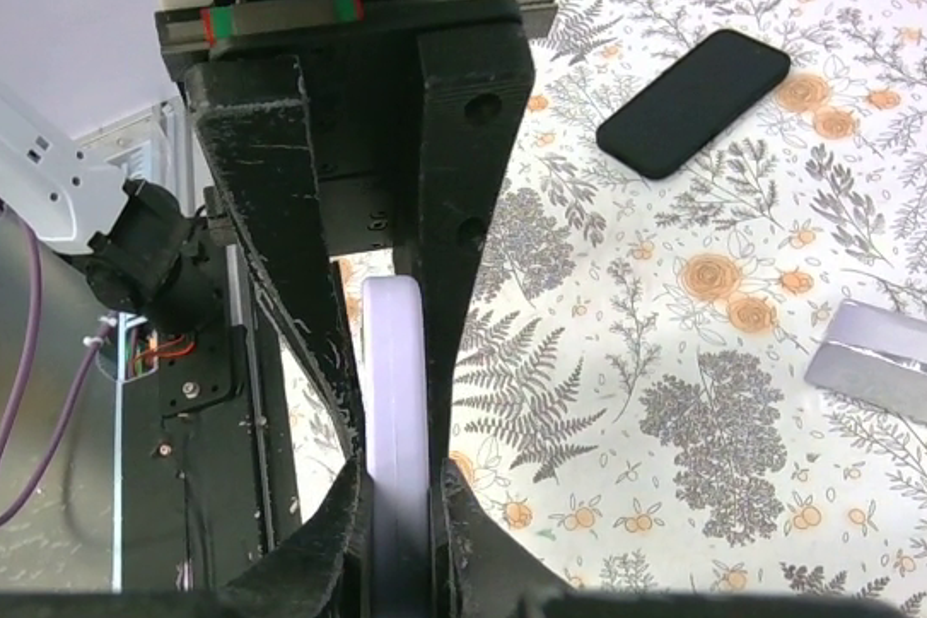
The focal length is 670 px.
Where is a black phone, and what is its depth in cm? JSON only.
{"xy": [668, 122], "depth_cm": 53.3}
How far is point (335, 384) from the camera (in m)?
0.173
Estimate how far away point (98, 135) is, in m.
0.769
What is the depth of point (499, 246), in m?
0.545
